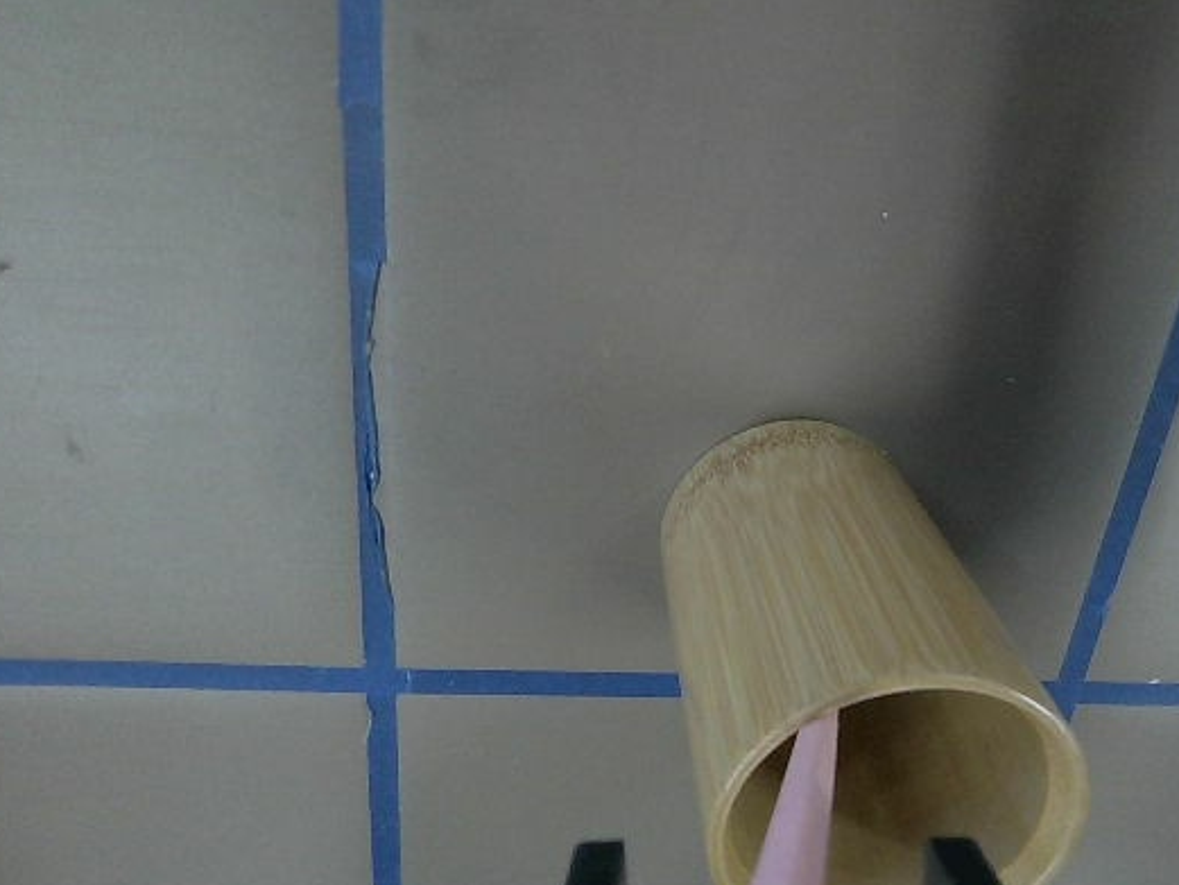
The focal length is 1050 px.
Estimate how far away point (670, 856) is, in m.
0.391
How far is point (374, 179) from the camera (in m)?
0.270
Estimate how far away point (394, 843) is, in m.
0.375
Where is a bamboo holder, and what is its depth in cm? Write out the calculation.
Location: (820, 598)
Edge pixels: (700, 786), (981, 599)
Size in the image = √((981 - 700)² + (786 - 599)²) = 338 px
Real size ≈ 7.6 cm
Depth = focal length · real size / size in the image = 1050 · 7.6 / 338 = 23.6 cm
